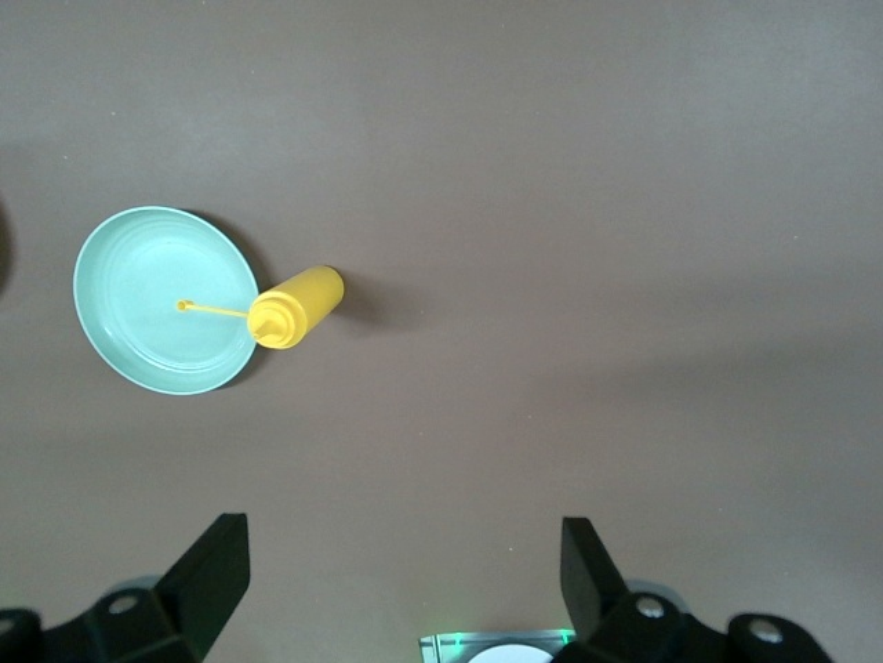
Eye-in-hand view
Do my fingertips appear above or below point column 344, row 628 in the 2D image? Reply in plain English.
In the 2D image, the fingertips are above point column 344, row 628.
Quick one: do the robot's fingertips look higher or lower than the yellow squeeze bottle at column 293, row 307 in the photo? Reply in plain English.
In the photo, the robot's fingertips appear lower than the yellow squeeze bottle at column 293, row 307.
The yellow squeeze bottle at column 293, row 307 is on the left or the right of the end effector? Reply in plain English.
To center on the yellow squeeze bottle at column 293, row 307, the arm must translate left.
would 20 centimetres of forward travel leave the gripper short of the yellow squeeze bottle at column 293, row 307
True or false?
True.
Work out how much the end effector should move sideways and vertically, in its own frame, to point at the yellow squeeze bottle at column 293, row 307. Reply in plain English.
The in-plane displacement from the gripper axis to the yellow squeeze bottle at column 293, row 307 amounts to 10.4 centimetres to the left and 5.1 centimetres up.
